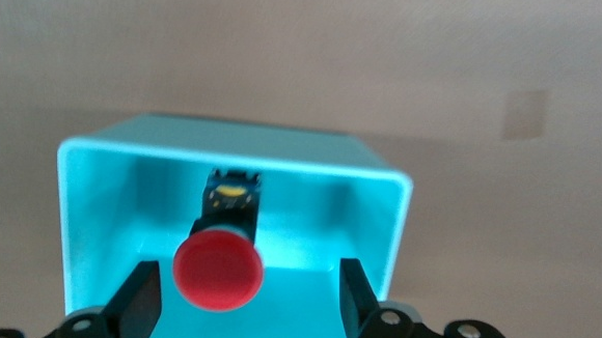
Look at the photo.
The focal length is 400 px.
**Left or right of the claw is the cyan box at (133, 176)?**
The answer is left.

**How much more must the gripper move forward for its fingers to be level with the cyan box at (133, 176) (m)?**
Estimated 0.071 m.

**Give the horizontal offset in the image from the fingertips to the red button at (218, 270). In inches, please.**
Estimate: 0.5 in left.

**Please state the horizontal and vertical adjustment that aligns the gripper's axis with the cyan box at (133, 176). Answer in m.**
Shift 0.073 m left and 0.026 m up.

